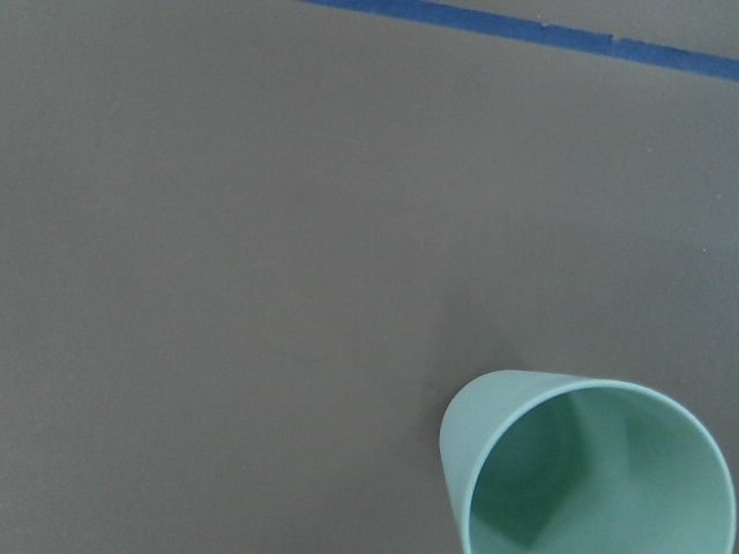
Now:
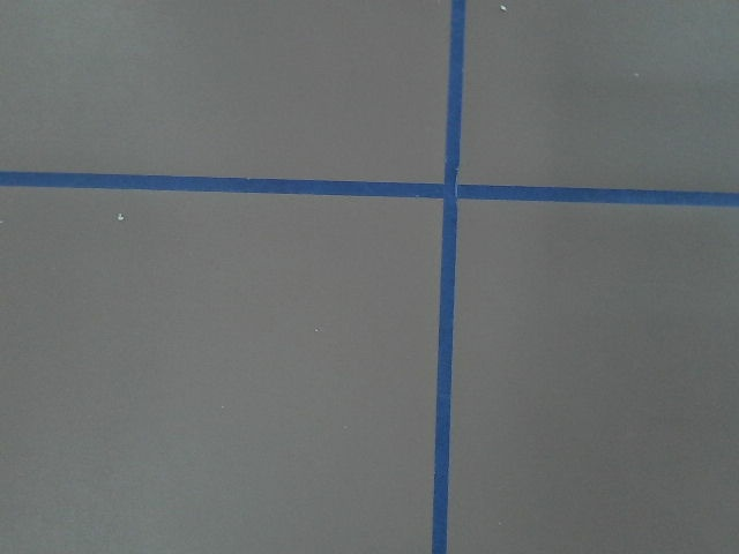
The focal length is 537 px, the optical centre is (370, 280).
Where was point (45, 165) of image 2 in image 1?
out of view
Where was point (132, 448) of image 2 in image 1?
out of view
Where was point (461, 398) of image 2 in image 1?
out of view
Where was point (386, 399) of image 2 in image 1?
out of view
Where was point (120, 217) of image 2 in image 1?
out of view
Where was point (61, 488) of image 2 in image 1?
out of view
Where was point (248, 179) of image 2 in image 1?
out of view
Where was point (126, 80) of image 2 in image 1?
out of view
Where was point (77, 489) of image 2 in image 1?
out of view
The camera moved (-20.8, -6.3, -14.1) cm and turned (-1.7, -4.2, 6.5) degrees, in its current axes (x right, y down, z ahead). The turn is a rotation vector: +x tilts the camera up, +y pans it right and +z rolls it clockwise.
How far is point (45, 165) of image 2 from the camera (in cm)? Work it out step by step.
Same point in image 1: out of view, so can't triangulate
Estimated depth ≈ 36.2 cm
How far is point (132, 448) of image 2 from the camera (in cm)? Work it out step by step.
Same point in image 1: out of view, so can't triangulate
Estimated depth ≈ 36.2 cm
